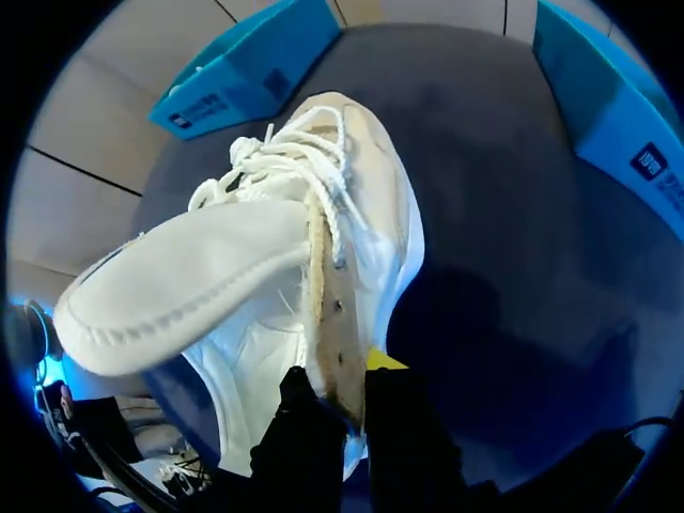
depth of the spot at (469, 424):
5.8 inches
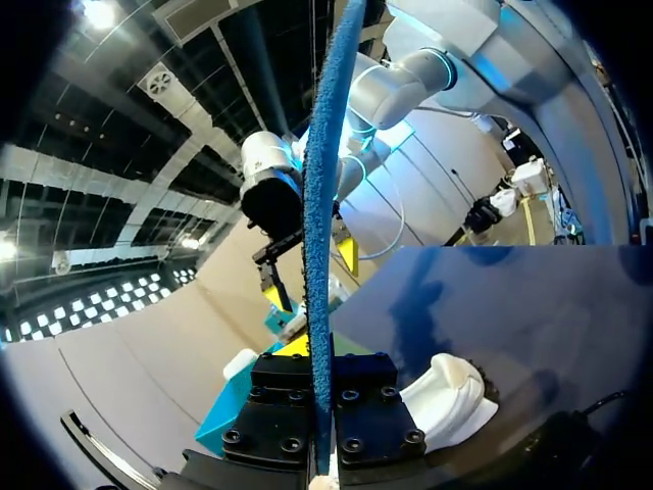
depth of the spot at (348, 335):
27.0 inches
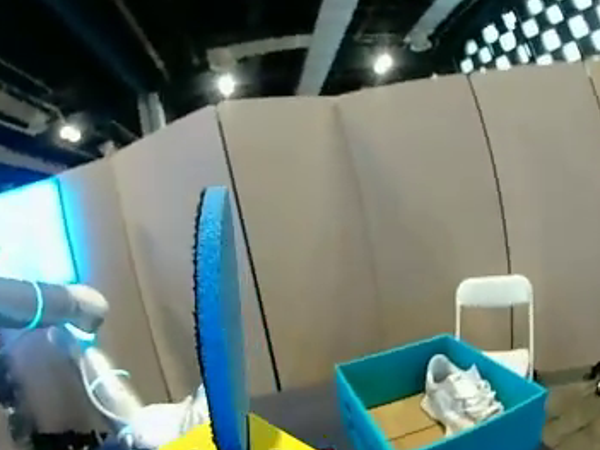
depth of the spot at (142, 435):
18.7 inches
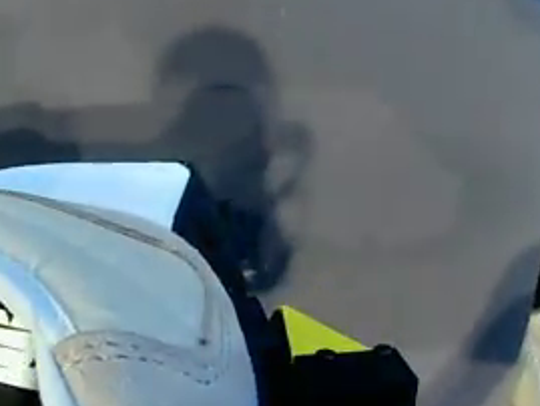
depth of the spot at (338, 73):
13.6 inches
